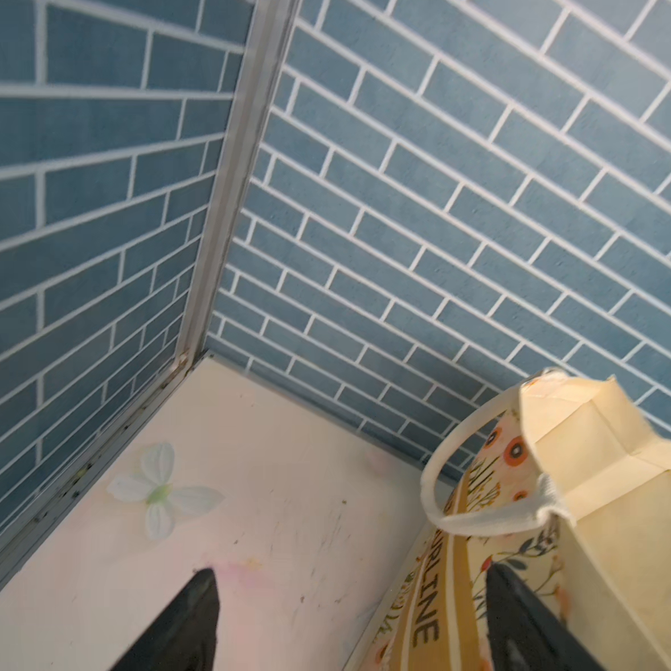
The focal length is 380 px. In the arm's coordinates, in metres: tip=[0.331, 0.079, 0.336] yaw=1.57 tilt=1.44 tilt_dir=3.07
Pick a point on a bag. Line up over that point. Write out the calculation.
Bag: pixel (601, 512)
Going straight down, the gripper lands: below the image
Error right in the image ≈ 0.376 m
Error up in the image ≈ 0.199 m
Image right, in the arm's axes = (cos(yaw), sin(yaw)) = (cos(1.57), sin(1.57)) = (0.001, 1.000)
Image up, in the arm's axes = (-sin(yaw), cos(yaw)) = (-1.000, 0.001)
Move = error right × image right + error up × image up = 0.376 × (0.001, 1.000) + 0.199 × (-1.000, 0.001) = (-0.199, 0.376) m
Target = tip + move = (0.331, 0.079) + (-0.199, 0.376) = (0.132, 0.455) m
Length of the move = √((-0.199)² + 0.376²) = 0.425 m
Lined up already (within 0.02 m)? 0.425 ≥ 0.02, so no
